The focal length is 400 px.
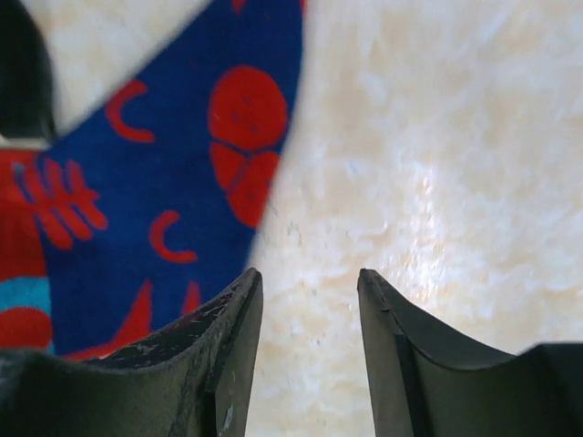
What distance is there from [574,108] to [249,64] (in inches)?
8.93

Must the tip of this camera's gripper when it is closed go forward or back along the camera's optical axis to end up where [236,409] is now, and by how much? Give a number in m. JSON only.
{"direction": "back", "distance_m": 0.045}

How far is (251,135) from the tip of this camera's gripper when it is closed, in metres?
0.16

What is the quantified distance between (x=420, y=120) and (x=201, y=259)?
19.1 cm

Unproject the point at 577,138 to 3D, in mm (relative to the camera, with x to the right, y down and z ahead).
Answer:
(201, -56, 259)

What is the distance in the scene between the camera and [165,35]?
0.912ft

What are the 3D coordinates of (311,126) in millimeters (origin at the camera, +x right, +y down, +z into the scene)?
(15, -65, 279)

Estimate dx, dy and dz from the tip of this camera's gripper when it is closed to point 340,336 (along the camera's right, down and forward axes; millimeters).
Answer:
(31, 72, 162)

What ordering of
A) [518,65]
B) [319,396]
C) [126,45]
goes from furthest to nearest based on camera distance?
[319,396] > [126,45] > [518,65]

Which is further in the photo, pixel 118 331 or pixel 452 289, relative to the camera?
pixel 118 331

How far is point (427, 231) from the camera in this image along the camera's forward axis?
285mm

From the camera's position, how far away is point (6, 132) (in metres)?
0.29

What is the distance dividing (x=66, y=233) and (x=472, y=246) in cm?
30.9

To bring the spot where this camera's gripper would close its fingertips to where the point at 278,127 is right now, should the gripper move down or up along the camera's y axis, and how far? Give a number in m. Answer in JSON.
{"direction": "up", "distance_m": 0.086}

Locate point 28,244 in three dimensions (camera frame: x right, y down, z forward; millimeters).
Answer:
(-204, 20, 321)

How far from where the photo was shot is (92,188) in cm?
30.6

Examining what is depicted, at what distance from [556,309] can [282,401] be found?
23.1 centimetres

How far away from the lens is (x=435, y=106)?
0.873ft

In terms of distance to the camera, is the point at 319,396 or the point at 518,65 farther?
the point at 319,396

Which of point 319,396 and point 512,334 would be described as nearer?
point 512,334

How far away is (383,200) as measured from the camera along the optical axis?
0.28m

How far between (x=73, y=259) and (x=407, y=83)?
0.28 metres

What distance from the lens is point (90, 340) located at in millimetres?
329

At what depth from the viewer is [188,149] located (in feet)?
0.96

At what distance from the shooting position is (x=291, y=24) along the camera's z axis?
0.873ft

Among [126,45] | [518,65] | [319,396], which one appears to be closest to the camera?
[518,65]
